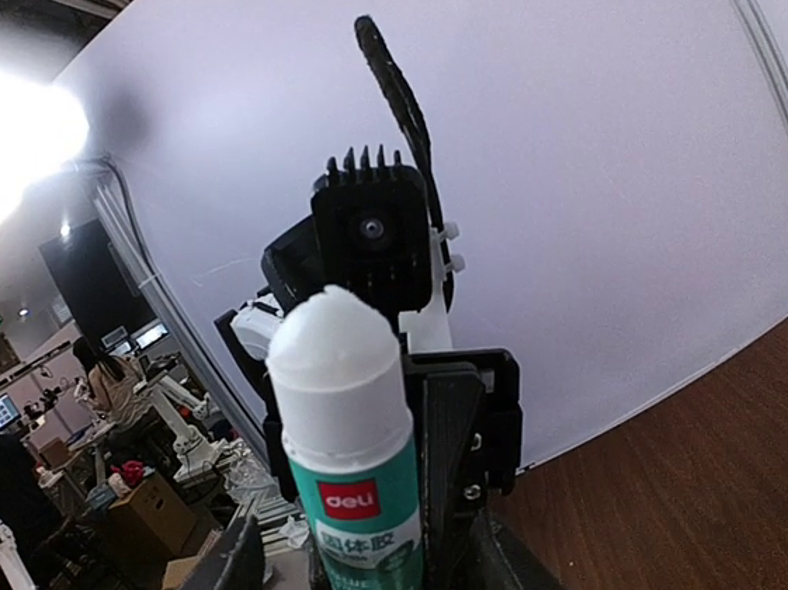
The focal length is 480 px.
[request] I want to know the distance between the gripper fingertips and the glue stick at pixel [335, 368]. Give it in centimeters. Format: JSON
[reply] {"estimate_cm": 4.8}
